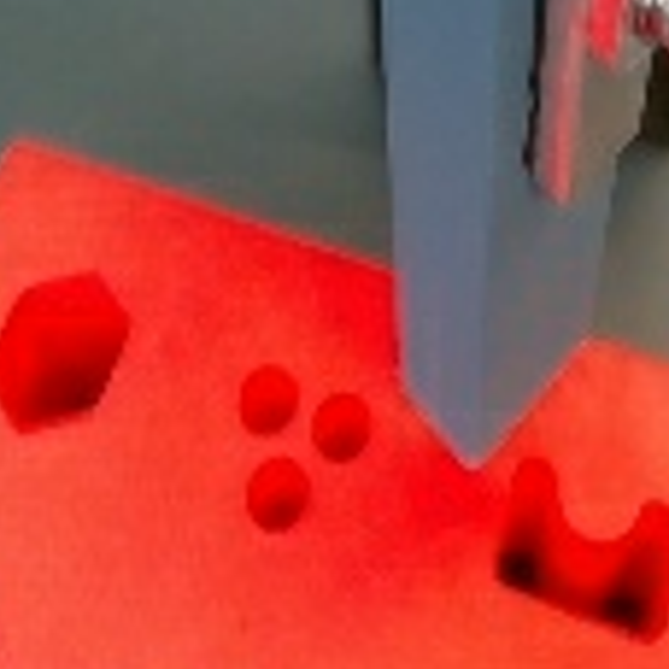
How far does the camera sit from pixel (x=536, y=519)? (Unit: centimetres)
23.4 cm

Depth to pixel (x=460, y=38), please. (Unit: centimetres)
12.0 cm

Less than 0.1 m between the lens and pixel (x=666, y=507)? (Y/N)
N

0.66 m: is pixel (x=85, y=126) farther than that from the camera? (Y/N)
N

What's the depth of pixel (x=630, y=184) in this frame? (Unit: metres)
0.314 m

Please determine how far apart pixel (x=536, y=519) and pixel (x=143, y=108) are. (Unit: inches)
7.5 in

